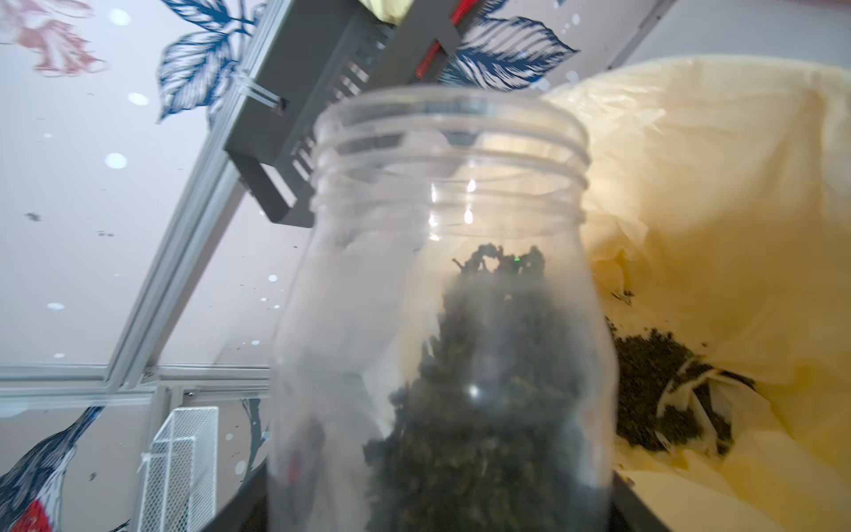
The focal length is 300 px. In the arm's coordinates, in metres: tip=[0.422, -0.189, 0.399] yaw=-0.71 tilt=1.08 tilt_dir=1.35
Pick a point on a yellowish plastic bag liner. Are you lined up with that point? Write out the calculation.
Yellowish plastic bag liner: at (716, 204)
Where the gripper would land if lowered straight down: (631, 409)
Error right in the image ≈ 0.109 m
Error up in the image ≈ 0.124 m
Image right, in the arm's axes = (cos(yaw), sin(yaw)) = (cos(-0.71), sin(-0.71)) = (0.758, -0.652)
Image up, in the arm's axes = (-sin(yaw), cos(yaw)) = (0.652, 0.758)
Move = error right × image right + error up × image up = 0.109 × (0.758, -0.652) + 0.124 × (0.652, 0.758) = (0.163, 0.023) m
New position = tip + move = (0.422, -0.189) + (0.163, 0.023) = (0.585, -0.166) m
Distance to move = √(0.163² + 0.023²) = 0.165 m
Lined up (within 0.02 m)? 0.165 ≥ 0.02, so no
